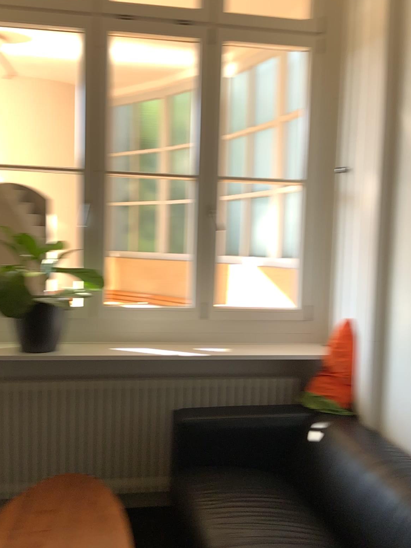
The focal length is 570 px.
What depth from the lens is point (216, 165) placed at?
311 centimetres

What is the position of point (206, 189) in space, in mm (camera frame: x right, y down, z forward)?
(5, -460, 3095)

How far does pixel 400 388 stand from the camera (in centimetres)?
245

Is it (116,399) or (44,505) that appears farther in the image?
(116,399)

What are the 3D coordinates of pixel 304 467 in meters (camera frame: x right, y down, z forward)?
(0.44, 0.87, 2.51)

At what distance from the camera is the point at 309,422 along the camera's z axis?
2.67 metres

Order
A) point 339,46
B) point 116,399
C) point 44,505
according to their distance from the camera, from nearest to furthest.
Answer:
point 44,505 → point 116,399 → point 339,46

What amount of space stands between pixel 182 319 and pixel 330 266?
89cm

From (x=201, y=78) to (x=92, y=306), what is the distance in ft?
4.49

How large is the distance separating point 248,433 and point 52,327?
1.06 metres

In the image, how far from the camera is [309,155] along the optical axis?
10.7 ft

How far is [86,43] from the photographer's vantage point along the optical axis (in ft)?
9.95

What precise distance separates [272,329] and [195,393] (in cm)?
59

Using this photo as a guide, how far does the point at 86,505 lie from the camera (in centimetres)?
221

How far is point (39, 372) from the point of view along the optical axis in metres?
2.92

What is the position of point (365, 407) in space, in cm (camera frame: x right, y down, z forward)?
(77, 64, 269)

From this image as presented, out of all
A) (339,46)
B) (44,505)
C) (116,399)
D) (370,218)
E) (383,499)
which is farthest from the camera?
(339,46)

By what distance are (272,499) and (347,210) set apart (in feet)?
5.04

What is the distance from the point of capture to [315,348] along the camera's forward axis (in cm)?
311

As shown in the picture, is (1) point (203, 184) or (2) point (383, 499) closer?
(2) point (383, 499)

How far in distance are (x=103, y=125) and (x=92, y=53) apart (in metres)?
0.37

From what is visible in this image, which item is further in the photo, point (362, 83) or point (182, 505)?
point (362, 83)

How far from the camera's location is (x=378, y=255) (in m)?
2.62
